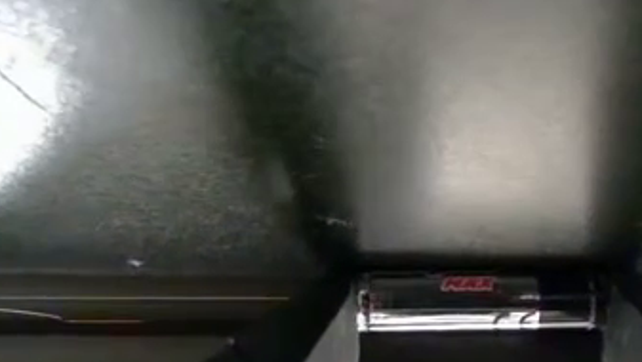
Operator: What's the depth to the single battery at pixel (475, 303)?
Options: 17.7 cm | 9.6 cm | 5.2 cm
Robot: 9.6 cm
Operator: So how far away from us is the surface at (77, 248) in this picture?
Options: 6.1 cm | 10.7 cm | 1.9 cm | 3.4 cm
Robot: 10.7 cm
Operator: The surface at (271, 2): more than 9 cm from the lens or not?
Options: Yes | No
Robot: No
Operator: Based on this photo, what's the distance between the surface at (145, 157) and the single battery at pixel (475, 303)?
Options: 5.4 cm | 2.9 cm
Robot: 5.4 cm
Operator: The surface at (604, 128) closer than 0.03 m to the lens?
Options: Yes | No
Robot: No
